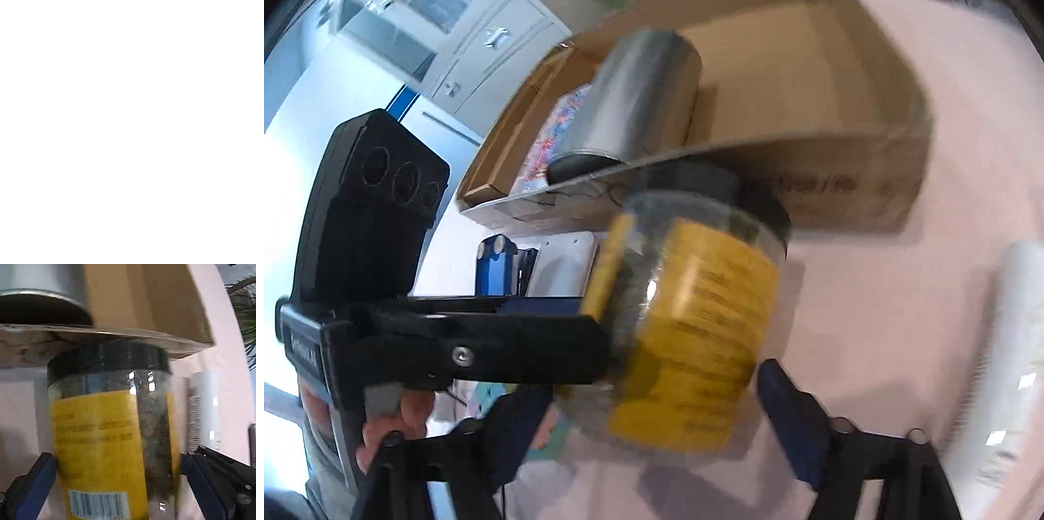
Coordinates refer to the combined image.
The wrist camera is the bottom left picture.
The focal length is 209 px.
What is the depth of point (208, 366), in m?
0.37
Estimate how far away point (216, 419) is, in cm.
30.3
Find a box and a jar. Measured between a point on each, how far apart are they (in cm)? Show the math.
Box: at (154, 276), depth ≈ 26.3 cm
Jar: at (110, 435), depth ≈ 9.8 cm
Offset in the image plane ≈ 19.7 cm
Depth offset = 26.3 - 9.8 = 16.5 cm
Straight-line distance = √(offset in the image plane² + depth offset²) = √(19.7² + 16.5²) = 25.7 cm
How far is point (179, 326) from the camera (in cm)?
24.2
